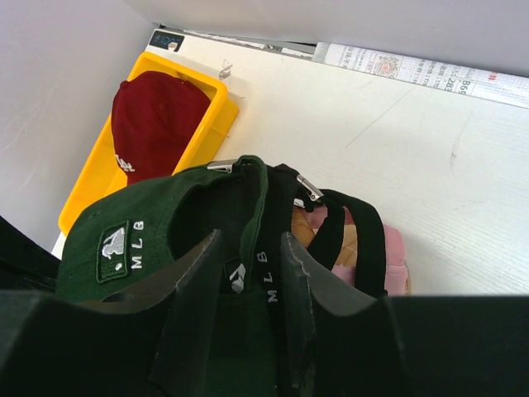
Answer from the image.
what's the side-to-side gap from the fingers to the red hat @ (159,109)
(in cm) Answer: Left by 16.0 cm.
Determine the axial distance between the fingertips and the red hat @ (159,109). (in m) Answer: 0.346 m.
